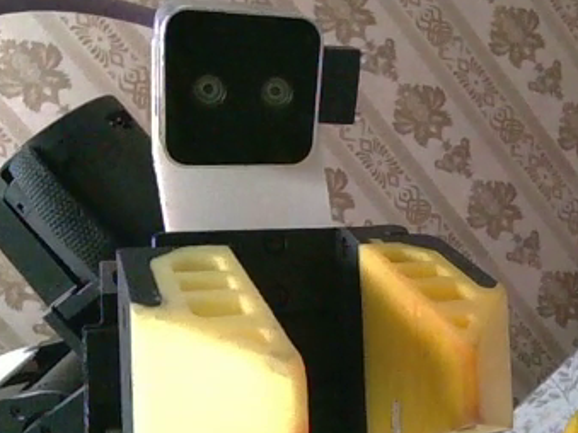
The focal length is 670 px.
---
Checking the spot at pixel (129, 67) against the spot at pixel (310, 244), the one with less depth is the spot at pixel (310, 244).
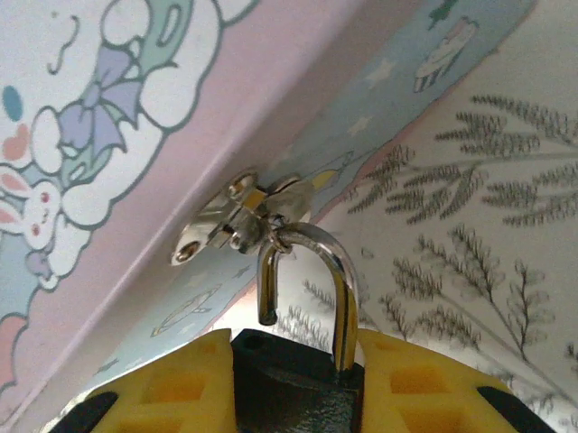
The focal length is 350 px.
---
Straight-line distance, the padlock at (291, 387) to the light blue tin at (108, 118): six centimetres.
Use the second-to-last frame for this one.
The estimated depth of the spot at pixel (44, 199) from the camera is twenty-five centimetres.
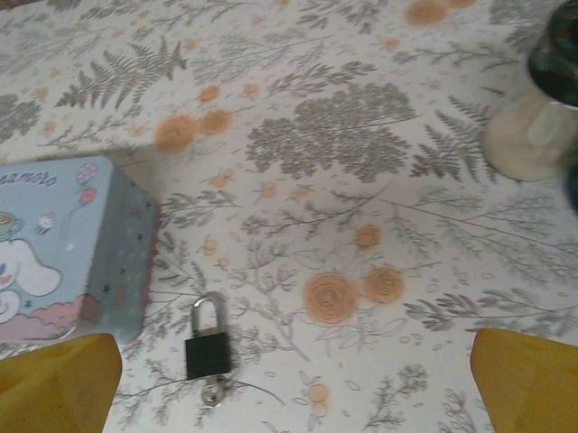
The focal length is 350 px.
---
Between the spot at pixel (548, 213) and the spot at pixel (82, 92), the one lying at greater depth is the spot at pixel (82, 92).
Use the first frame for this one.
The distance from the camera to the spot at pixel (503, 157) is seventy-three centimetres.
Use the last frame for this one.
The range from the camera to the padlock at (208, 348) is twenty-five centimetres.
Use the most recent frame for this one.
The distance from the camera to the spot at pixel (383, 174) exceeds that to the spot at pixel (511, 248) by four centimetres.
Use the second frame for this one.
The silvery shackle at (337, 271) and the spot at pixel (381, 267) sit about four centimetres from each other.
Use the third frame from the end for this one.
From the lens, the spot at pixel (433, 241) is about eighteen centimetres away.
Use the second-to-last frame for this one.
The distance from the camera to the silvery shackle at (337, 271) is seven centimetres.
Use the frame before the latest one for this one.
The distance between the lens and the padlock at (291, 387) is seven centimetres.
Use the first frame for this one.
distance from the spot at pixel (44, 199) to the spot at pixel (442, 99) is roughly fifty-five centimetres
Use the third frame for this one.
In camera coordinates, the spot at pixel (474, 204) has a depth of twenty-seven centimetres.
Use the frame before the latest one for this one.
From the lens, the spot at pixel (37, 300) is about seven centimetres away.
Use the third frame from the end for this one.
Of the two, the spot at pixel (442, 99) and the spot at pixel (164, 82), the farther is the spot at pixel (442, 99).
